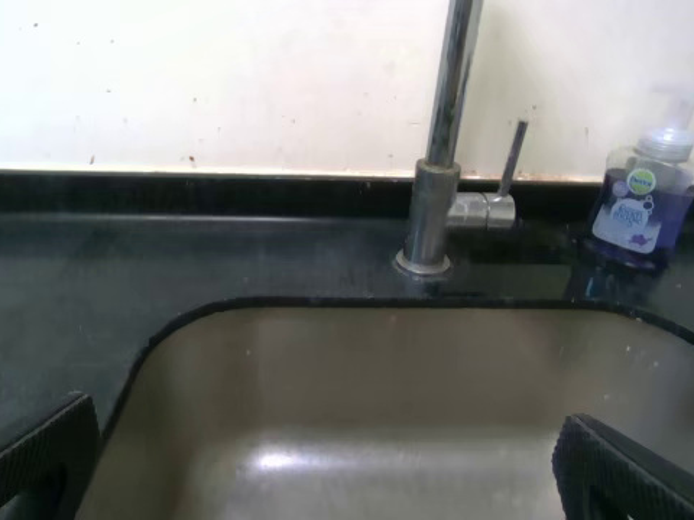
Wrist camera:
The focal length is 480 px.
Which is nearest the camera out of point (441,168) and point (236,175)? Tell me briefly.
The nearer one is point (441,168).

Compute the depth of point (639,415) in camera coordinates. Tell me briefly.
Close to 42.1 cm.

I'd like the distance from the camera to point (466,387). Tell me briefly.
It's about 44.7 cm away.

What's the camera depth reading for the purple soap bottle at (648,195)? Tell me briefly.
Looks like 42.6 cm.

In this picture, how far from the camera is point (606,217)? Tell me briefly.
Its depth is about 46.1 cm.

